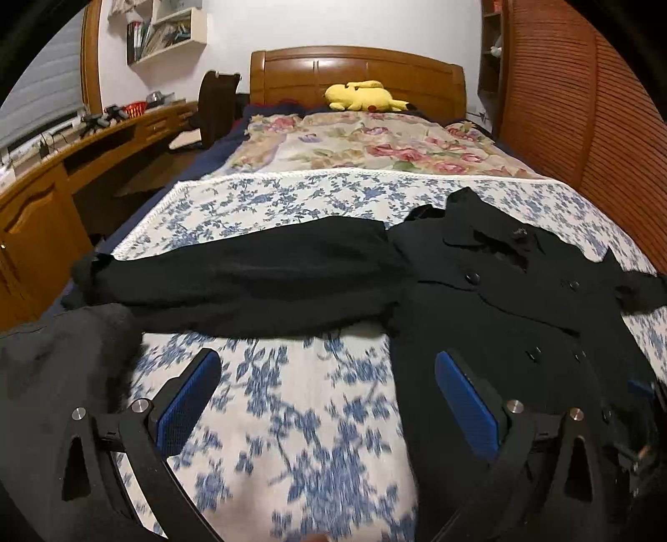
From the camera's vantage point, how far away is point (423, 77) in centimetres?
115.2

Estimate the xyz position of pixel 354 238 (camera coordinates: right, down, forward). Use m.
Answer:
(0.028, -0.047, 0.274)

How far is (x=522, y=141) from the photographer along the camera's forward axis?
91.7 centimetres

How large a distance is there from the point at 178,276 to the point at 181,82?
5.909ft

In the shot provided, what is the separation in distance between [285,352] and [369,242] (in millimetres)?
143

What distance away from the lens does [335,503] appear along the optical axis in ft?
0.403

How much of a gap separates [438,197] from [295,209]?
28.9 centimetres

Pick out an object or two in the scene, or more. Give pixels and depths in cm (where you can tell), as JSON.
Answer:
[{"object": "chair", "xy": [219, 104], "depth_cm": 84.4}, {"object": "wooden desk", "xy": [63, 167]}, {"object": "dark grey garment", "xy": [54, 375]}, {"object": "blue-flowered bedspread", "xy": [292, 400], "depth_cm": 18.2}, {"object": "wooden headboard", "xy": [354, 67], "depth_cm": 113.1}, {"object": "yellow plush toy", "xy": [363, 96], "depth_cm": 111.0}]

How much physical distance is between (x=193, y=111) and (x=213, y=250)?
5.300 ft

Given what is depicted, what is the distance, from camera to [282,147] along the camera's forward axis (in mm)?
740

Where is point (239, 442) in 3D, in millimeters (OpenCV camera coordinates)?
(-64, 117, 154)

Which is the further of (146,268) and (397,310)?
(146,268)

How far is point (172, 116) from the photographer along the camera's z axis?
105.0 centimetres

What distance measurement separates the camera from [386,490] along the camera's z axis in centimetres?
12.8

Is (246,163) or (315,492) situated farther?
(246,163)

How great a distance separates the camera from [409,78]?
115.9cm

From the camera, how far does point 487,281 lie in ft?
0.869

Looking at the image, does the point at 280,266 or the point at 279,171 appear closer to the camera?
the point at 280,266
